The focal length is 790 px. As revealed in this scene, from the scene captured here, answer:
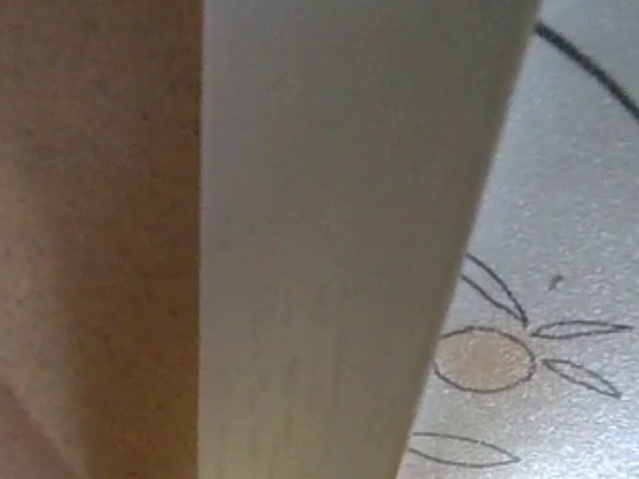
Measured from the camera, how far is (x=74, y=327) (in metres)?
0.083

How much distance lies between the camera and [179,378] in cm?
8.4

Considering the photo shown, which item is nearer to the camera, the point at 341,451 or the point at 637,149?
the point at 637,149

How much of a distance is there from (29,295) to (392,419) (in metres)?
0.040

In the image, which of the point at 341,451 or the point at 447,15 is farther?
the point at 341,451

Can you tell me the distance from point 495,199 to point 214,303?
0.026 meters

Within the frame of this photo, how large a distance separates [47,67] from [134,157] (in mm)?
10

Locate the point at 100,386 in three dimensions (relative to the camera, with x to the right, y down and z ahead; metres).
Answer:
(-0.025, 0.017, 0.087)

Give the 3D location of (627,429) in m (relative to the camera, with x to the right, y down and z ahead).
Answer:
(0.027, 0.017, 0.072)

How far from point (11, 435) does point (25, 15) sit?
0.055 m

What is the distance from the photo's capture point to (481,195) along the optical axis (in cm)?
6.1

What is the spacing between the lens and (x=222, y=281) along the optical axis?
69 mm

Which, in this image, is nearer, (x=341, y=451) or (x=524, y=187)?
(x=524, y=187)

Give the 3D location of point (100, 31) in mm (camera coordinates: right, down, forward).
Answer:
(-18, -17, 64)

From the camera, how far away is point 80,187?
0.073 meters

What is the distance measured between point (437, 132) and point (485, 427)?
29 millimetres

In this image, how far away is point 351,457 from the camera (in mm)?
80

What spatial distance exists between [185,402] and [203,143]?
3.5 centimetres

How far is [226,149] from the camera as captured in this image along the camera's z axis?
0.208 ft

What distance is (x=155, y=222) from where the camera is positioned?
0.073 m

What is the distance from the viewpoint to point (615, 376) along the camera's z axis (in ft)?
0.224
